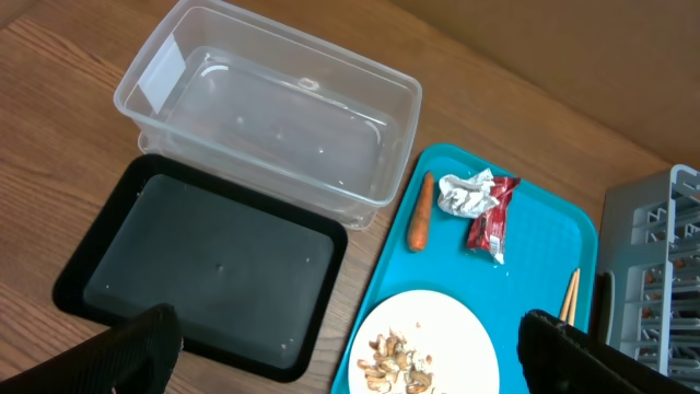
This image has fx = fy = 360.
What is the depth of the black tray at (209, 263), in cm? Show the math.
True size: about 27.5 cm
Edge pixels: (90, 227), (326, 304)
Size in the image = sqrt((326 - 90)^2 + (304 - 227)^2) = 248 px
Distance = focal length * true size / size in the image = 360 * 27.5 / 248 = 39.9 cm
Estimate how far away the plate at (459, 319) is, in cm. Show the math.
True size: about 17.7 cm
Edge pixels: (353, 342), (491, 342)
Size in the image = 491 - 353 = 138 px
Distance = focal length * true size / size in the image = 360 * 17.7 / 138 = 46.2 cm
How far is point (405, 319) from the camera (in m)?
0.447
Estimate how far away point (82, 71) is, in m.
0.465
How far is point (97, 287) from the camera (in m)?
0.389
